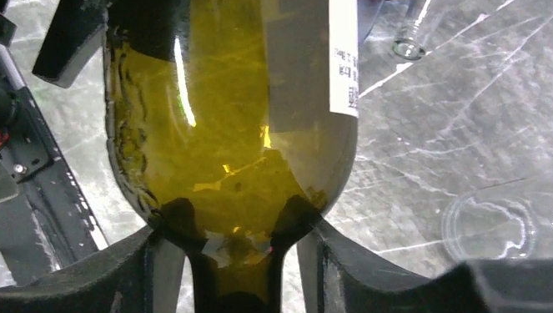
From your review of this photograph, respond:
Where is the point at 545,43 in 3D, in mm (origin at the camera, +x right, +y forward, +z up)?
(330, 463, 138)

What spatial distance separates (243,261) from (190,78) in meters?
0.051

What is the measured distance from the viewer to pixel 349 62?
0.335 feet

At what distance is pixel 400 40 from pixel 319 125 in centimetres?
26.0

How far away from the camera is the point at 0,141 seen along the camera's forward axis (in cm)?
43.8

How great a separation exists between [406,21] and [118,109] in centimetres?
29.3

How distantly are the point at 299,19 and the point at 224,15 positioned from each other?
19 millimetres

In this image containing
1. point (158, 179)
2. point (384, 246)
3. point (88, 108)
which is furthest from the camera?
point (88, 108)

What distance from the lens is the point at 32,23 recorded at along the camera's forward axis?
0.485 m

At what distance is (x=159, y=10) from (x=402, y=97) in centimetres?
41.0

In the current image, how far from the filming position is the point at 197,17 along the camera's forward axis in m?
0.085

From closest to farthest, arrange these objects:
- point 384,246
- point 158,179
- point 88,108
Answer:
1. point 158,179
2. point 384,246
3. point 88,108

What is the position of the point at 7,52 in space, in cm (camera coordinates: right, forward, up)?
(-36.9, 47.6, 14.3)

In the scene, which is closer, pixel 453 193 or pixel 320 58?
pixel 320 58

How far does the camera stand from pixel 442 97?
45.1 cm

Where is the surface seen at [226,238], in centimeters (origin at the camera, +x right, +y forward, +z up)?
(-1.3, 9.4, -2.2)

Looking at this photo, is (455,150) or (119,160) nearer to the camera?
(119,160)

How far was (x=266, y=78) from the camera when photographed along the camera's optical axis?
89 millimetres

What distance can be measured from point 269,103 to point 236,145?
0.52 inches

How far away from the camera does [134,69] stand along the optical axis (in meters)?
0.089

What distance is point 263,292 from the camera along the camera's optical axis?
10.7cm

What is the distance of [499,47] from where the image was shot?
0.463m
